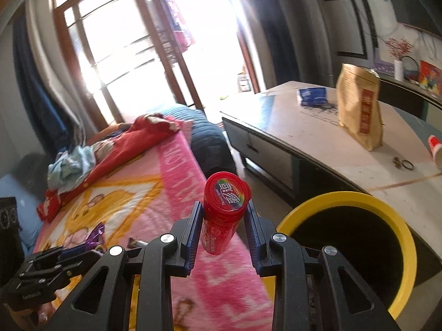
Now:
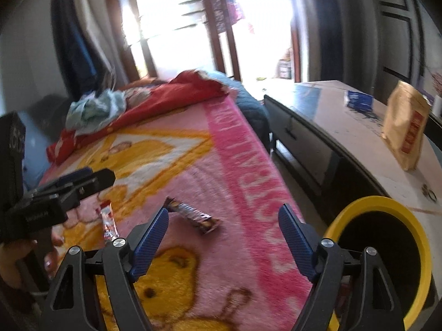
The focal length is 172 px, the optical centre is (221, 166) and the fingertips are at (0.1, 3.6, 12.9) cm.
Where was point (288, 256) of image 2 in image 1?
[220, 270]
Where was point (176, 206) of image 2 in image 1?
[134, 243]
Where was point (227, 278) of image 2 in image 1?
[175, 292]
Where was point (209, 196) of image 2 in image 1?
[160, 231]
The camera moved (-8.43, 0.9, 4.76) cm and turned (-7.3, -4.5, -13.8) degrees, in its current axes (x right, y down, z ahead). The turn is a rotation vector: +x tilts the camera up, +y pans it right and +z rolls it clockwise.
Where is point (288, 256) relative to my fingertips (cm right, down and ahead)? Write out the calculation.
Same point in image 1: (220, 270)
Lens distortion: too large to triangulate
Estimated depth ≈ 15.1 cm
Right of the camera ≈ 7.0 cm
Down from the camera ≈ 9.4 cm
Offset = (right, down, depth) - fingertips = (7.0, 9.4, 15.1) - (0.1, 3.6, 12.9) = (6.9, 5.8, 2.2) cm
Would closing now pinch that exact spot? no
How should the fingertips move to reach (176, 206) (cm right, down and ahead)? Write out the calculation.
Same point in image 1: (134, 243)
Lens distortion: too large to triangulate
Estimated depth ≈ 20.6 cm
Right of the camera ≈ -5.6 cm
Down from the camera ≈ 5.0 cm
Offset = (right, down, depth) - fingertips = (-5.6, 5.0, 20.6) - (0.1, 3.6, 12.9) = (-5.7, 1.4, 7.7) cm
Would closing now pinch that exact spot? no
